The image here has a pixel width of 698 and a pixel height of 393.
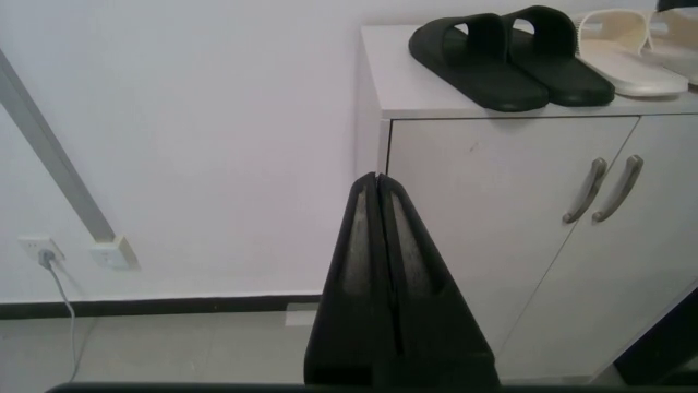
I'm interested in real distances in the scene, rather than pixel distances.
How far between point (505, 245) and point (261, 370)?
25.98 inches

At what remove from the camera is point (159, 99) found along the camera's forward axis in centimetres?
55.5

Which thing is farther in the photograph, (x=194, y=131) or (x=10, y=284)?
(x=10, y=284)

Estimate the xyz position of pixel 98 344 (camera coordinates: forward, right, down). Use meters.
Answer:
(0.853, -0.609, 0.355)

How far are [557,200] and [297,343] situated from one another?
69.7cm

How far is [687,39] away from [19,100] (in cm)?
89.2

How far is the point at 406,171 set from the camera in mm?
341

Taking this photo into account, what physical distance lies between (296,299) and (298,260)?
0.146 metres

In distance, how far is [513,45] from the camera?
0.394m

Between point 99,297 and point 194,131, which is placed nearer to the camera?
point 194,131

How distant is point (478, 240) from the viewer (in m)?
0.421

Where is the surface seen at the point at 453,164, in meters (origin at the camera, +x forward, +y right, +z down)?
(0.342, 0.103, -0.034)

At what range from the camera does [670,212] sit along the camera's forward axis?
41.9 cm

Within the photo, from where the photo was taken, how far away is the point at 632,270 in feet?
1.603

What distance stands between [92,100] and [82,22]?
0.388 feet

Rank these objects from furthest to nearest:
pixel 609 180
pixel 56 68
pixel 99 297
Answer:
pixel 99 297
pixel 56 68
pixel 609 180

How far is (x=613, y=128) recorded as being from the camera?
13.15 inches

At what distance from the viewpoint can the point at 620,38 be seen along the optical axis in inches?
15.75

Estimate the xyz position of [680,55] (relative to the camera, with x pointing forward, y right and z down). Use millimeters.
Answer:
(359, 346, -149)

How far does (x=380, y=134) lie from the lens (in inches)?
12.29

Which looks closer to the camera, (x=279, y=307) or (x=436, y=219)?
(x=436, y=219)

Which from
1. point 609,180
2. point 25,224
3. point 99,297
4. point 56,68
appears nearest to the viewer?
point 609,180

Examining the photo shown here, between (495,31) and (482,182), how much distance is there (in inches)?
6.33
